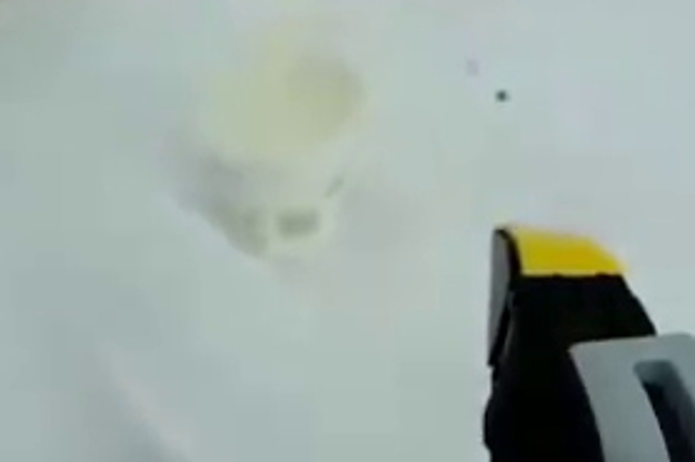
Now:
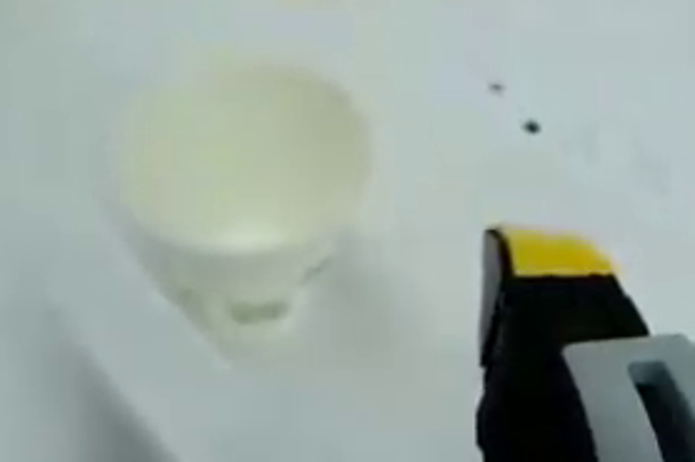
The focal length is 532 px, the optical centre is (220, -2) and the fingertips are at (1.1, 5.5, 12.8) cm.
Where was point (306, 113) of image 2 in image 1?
[321, 108]
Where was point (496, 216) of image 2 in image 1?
[501, 213]
